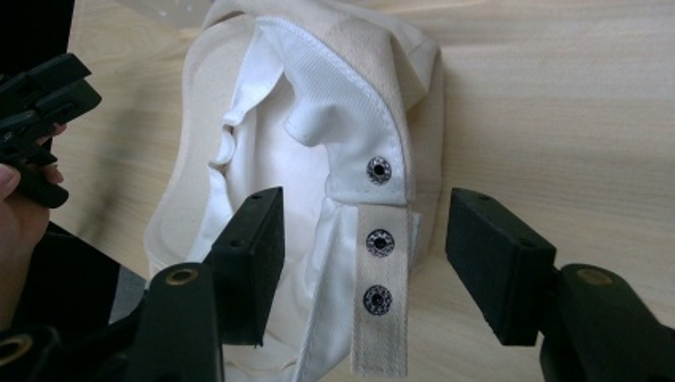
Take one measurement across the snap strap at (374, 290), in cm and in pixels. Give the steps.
Physical size ≈ 1.4 cm
Edge pixels: (356, 289), (407, 292)
Size in the image = √((407 − 356)² + (292 − 289)²) = 51 px
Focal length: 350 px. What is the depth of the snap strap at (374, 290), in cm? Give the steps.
Depth = focal length × physical size / size in the image = 350 × 1.4 / 51 = 9.6 cm
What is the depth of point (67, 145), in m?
0.471
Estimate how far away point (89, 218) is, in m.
0.418
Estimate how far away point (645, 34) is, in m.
0.147
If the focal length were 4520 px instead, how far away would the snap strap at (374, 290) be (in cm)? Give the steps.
Depth = focal length × physical size / size in the image = 4520 × 1.4 / 51 = 124.1 cm
